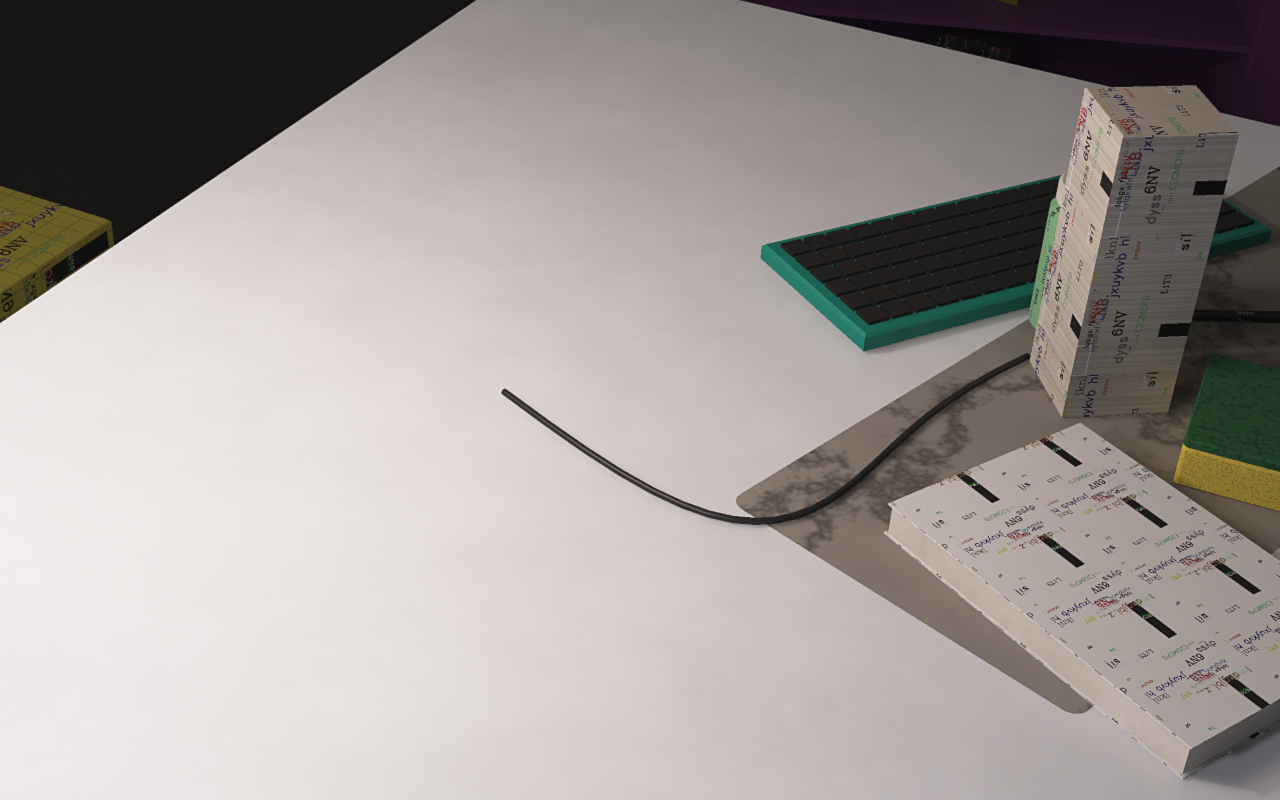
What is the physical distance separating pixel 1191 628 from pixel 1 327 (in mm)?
753

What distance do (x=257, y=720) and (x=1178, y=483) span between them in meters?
0.561

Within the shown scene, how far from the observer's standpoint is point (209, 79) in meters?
3.596

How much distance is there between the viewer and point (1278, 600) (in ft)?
3.350

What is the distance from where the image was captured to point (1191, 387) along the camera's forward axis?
1228 millimetres

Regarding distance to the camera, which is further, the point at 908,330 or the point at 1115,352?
the point at 908,330

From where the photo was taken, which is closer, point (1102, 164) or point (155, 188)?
point (1102, 164)

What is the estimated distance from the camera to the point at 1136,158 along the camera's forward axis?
1088 millimetres

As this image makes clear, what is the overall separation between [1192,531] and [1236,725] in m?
0.149

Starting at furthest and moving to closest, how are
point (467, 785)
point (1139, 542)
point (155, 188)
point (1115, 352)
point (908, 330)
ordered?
point (155, 188) > point (908, 330) > point (1115, 352) > point (1139, 542) > point (467, 785)

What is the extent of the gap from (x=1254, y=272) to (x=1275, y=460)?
0.287 m

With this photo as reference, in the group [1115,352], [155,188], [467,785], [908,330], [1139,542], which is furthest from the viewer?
[155,188]

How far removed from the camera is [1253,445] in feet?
3.667

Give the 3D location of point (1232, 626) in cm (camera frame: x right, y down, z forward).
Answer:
(31.4, 12.0, 100.2)

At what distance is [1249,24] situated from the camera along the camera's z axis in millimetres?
2589

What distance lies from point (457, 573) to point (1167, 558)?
392mm

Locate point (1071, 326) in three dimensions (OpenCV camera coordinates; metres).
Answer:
(0.266, -0.045, 1.168)

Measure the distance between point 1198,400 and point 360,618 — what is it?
1.720 ft

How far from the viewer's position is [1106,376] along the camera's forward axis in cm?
117.7

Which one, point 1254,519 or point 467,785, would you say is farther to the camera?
point 1254,519

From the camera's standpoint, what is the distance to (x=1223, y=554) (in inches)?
41.40

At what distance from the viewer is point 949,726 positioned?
96.1 centimetres

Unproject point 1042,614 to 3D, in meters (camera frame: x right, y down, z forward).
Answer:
(0.213, 0.114, 1.002)
